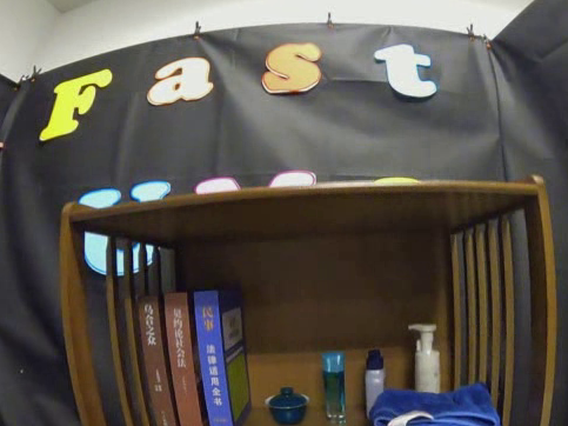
Prompt: What is the Euclidean distance between the surface at 453,321 and the surface at 287,268? A rough figure will do.
Response: Somewhere around 33 centimetres.

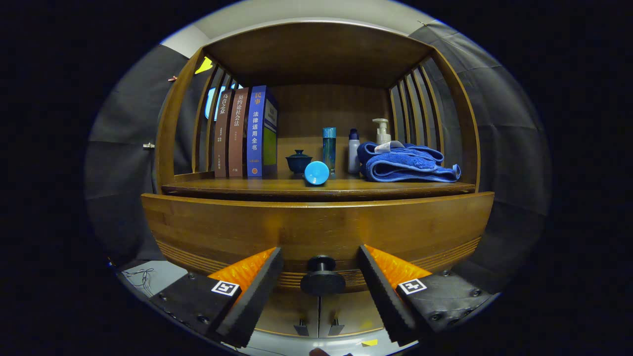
Prompt: What is the Euclidean distance between the surface at 262,100 and the surface at 376,75? A rough figure will do.
Response: Somewhere around 36 centimetres.

